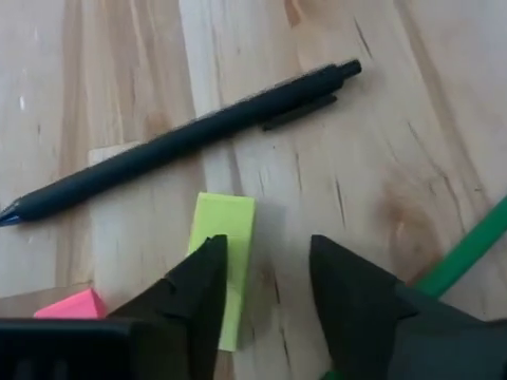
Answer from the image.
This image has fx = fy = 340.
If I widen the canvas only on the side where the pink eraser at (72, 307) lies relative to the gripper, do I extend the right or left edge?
Left
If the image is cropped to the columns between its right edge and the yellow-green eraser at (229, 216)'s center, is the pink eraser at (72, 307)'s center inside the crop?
No
